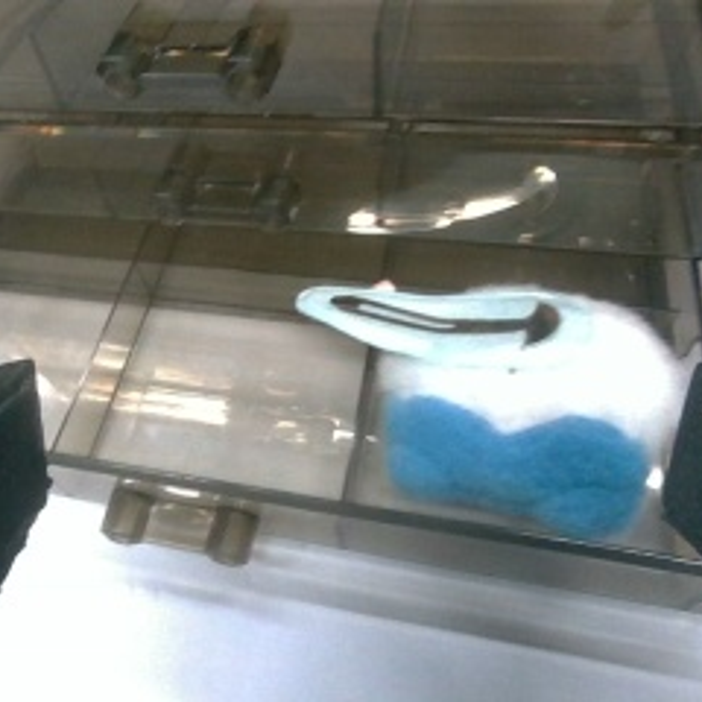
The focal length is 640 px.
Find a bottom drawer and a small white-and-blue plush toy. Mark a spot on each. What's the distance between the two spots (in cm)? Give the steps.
Bottom drawer: at (209, 399), depth ~ 18.0 cm
Small white-and-blue plush toy: at (533, 378), depth ~ 13.1 cm
Gap in the image plane ~ 7.3 cm
Depth gap = 18.0 - 13.1 = 4.9 cm
Total distance = sqrt(gap in the image plane**2 + depth gap**2) = sqrt(7.3**2 + 4.9**2) = 8.8 cm
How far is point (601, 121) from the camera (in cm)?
12.3
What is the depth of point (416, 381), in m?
0.14
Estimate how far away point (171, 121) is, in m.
0.14
